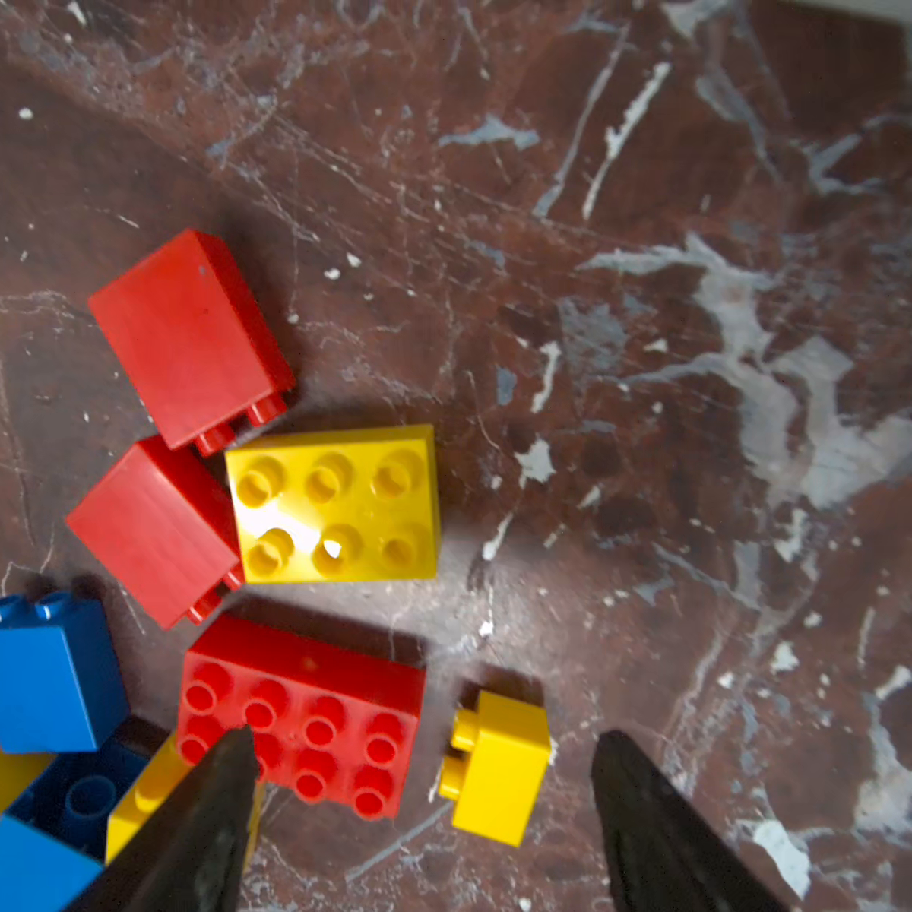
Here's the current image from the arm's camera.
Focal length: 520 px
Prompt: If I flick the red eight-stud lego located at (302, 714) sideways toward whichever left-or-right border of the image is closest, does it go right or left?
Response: Left.

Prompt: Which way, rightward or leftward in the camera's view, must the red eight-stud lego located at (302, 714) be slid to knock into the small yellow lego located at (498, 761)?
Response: Rightward.

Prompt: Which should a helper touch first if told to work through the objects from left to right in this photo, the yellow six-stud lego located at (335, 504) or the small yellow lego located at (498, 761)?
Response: The yellow six-stud lego.

